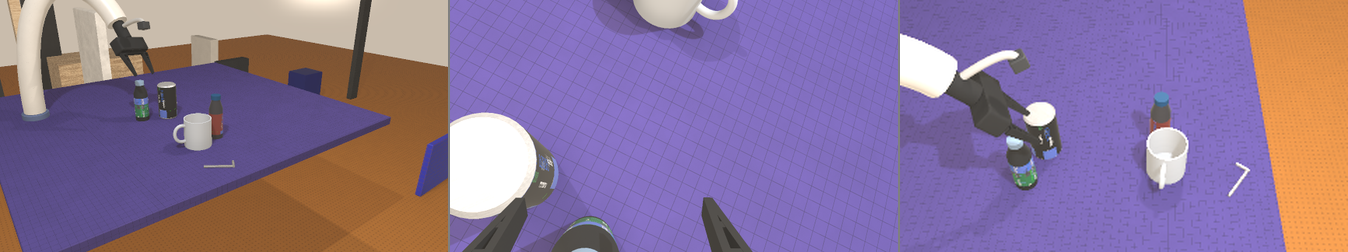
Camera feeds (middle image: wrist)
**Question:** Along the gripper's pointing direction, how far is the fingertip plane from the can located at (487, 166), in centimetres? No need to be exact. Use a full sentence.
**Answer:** The can located at (487, 166) lies ahead of the gripper tips, along the gripper axis, by 4 cm.

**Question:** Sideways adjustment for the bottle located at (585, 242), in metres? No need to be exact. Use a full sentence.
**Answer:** The off-center distance of the bottle located at (585, 242) from the gripper centerline is 0.02 m to the left.

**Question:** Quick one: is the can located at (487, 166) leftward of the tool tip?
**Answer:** yes

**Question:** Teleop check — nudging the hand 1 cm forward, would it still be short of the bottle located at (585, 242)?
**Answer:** yes

